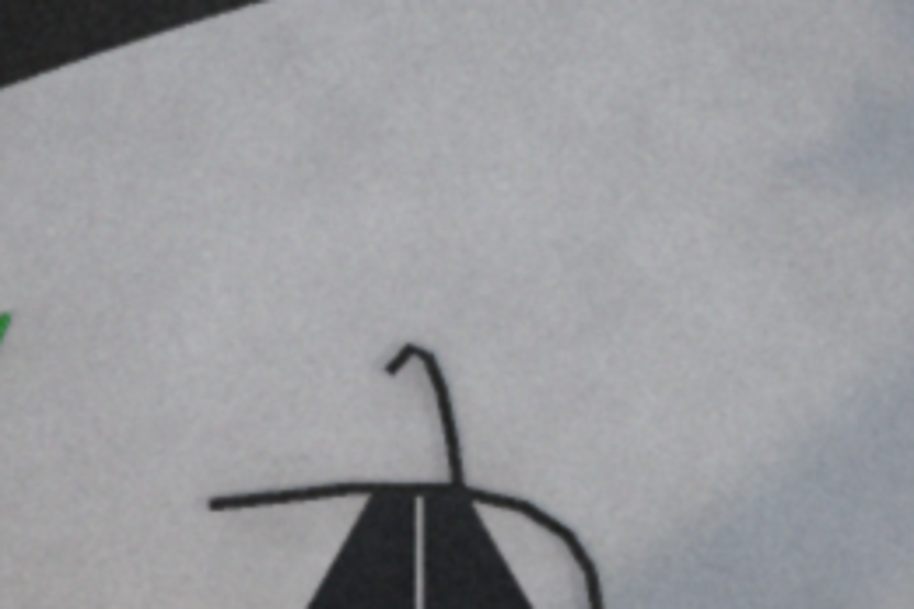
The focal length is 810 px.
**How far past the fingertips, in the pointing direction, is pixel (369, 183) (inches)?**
12.2

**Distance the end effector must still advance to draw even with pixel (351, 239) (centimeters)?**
29.8

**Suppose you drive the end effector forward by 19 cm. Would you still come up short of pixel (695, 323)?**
yes

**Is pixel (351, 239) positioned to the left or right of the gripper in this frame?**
left

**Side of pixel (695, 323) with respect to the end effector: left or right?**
right

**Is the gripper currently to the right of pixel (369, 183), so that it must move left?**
yes

